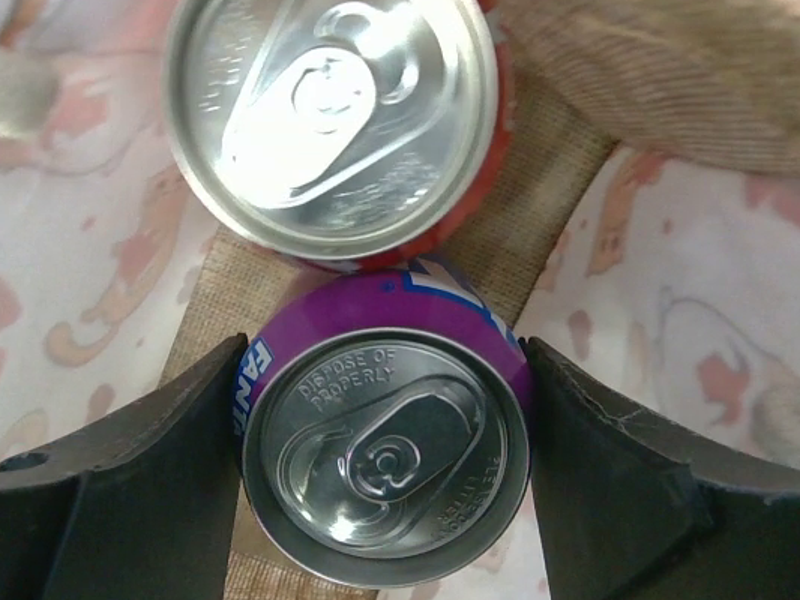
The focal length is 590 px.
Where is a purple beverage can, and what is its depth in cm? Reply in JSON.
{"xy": [383, 390], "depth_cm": 10.5}
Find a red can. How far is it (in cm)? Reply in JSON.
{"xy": [339, 72], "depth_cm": 9.3}
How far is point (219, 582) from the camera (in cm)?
11.2
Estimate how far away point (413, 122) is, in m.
0.10
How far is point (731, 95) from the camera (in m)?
0.08
